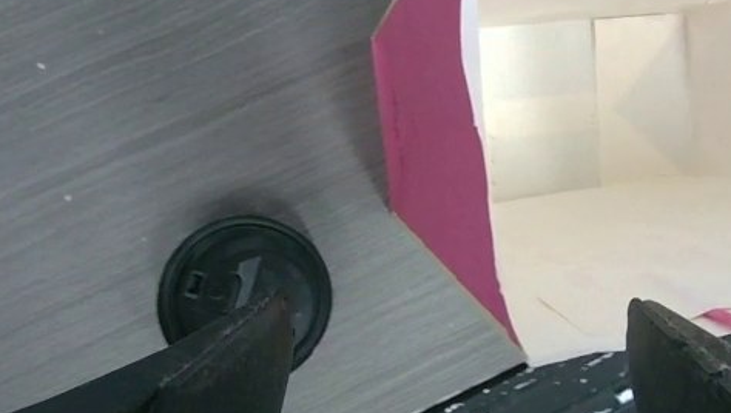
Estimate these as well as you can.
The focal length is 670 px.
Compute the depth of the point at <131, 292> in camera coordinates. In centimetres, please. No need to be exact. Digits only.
42
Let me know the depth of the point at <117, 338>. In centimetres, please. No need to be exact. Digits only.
42
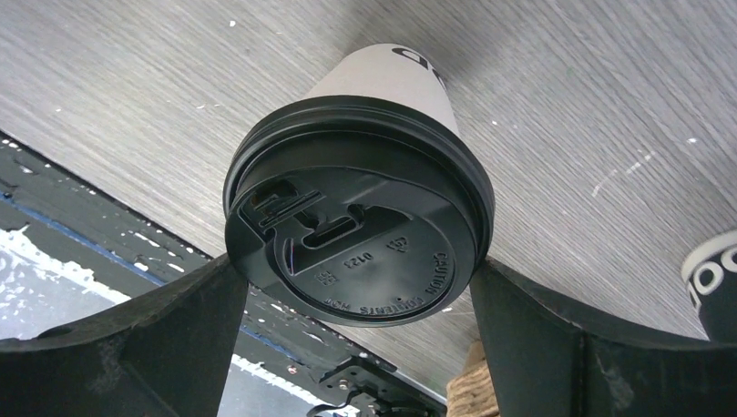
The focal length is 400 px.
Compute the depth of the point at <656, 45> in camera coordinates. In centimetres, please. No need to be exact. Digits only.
18
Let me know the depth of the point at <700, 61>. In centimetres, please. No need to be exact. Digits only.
19
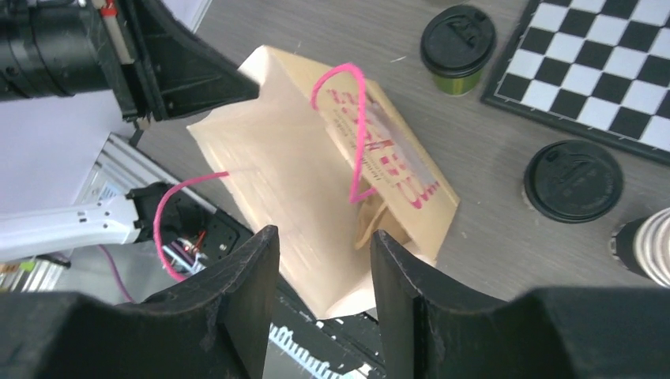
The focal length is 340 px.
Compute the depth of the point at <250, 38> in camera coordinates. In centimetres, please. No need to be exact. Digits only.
66
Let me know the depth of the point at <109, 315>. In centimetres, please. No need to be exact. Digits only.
4
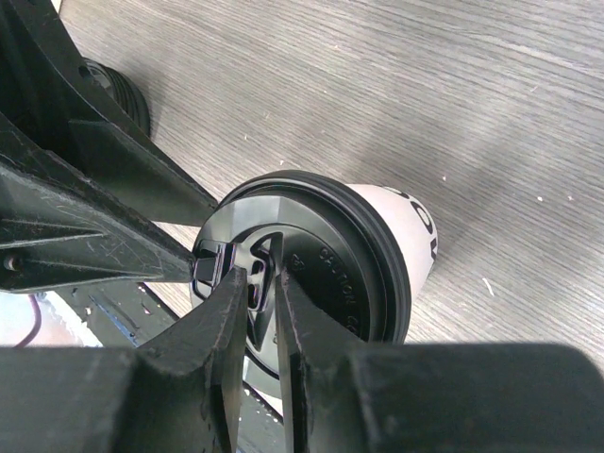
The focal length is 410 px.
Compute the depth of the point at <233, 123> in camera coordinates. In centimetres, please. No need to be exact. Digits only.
29
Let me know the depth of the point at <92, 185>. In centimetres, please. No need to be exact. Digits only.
14
